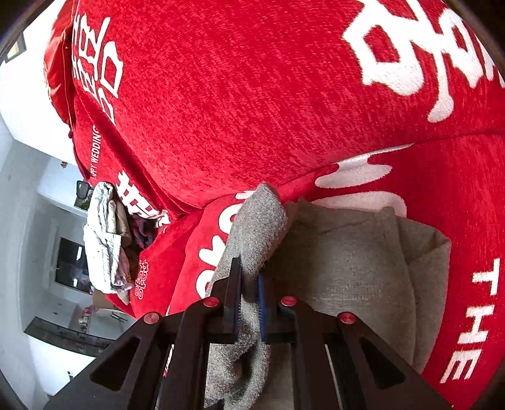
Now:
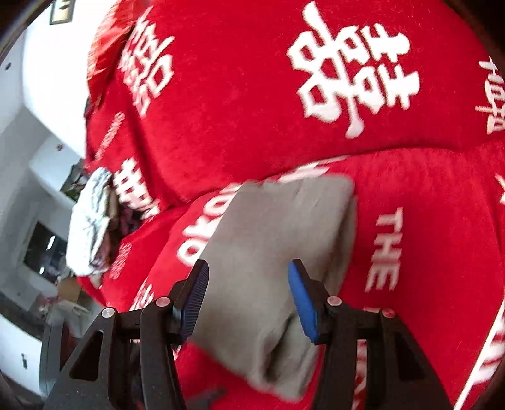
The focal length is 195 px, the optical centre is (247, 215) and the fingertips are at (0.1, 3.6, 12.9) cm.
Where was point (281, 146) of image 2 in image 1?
[318, 137]
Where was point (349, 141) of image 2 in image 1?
[430, 126]
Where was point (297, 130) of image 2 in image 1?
[348, 110]
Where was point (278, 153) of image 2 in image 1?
[313, 147]
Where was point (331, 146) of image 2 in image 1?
[401, 134]
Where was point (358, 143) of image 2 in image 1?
[438, 130]
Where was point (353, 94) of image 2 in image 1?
[442, 50]
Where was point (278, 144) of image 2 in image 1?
[313, 135]
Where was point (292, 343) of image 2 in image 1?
out of view
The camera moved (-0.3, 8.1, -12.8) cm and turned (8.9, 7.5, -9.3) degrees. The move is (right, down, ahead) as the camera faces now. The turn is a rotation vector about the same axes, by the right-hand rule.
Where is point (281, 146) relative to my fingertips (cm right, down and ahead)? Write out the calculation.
Match in image 1: (318, 137)
Lens distortion: large, but it mostly cancels out here
Without the rotation = (318, 137) rotated by (-8.9, -7.5, 9.3) degrees = (296, 182)
Disparity in y = 182 - 146 = 36 px
Pixels from centre = 182 - 215 = -33 px
Depth = (focal length · move down - pixels from centre · move ahead) / disparity = (195 · 8.1 - (-33) · (-12.8)) / 36 = (1579.5 - 422.4) / 36 = 1157.1 / 36 = 32.1 cm
Right of the camera ≈ 5.8 cm
Down from the camera ≈ -12.0 cm
From the fingertips = (right, down, depth) - fingertips = (5.8, -12.0, 32.1) - (0.1, 3.6, 12.9) = (5.7, -15.6, 19.2) cm
Would closing now pinch that exact spot? no
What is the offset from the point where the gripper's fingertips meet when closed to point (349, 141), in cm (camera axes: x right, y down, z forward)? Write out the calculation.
Match in image 1: (430, 126)
Lens distortion: large, but it mostly cancels out here
Without the rotation = (430, 126) rotated by (-8.9, -7.5, 9.3) degrees = (389, 191)
Disparity in y = 191 - 141 = 50 px
Pixels from centre = 191 - 215 = -24 px
Depth = (focal length · move down - pixels from centre · move ahead) / disparity = (195 · 8.1 - (-24) · (-12.8)) / 50 = (1579.5 - 307.2) / 50 = 1272.3 / 50 = 25.4 cm
Right of the camera ≈ 15.7 cm
Down from the camera ≈ -11.4 cm
From the fingertips = (right, down, depth) - fingertips = (15.7, -11.4, 25.4) - (0.1, 3.6, 12.9) = (15.6, -15.0, 12.5) cm
Would closing now pinch that exact spot? no
